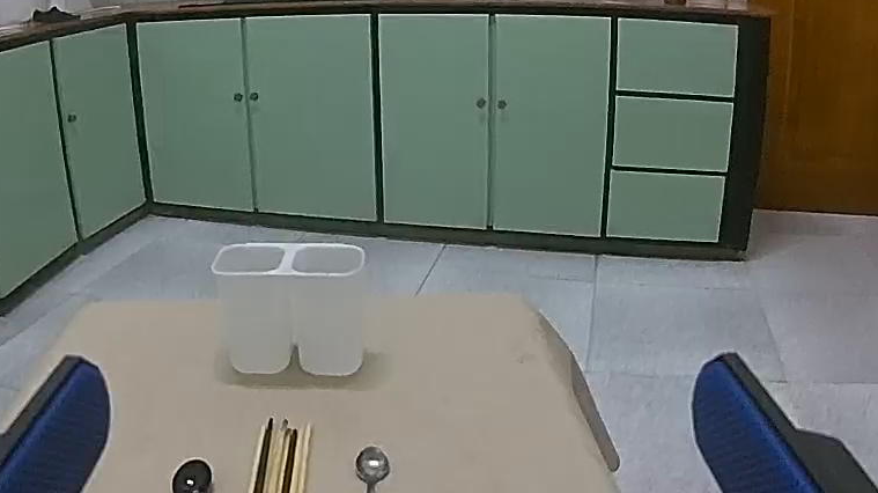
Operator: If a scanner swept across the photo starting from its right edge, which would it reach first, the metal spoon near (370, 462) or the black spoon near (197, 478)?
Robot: the metal spoon
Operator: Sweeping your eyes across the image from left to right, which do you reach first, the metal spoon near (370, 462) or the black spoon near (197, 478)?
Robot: the black spoon
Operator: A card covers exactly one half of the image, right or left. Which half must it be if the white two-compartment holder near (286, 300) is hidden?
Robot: left
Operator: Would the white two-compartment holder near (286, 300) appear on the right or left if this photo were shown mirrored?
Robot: right
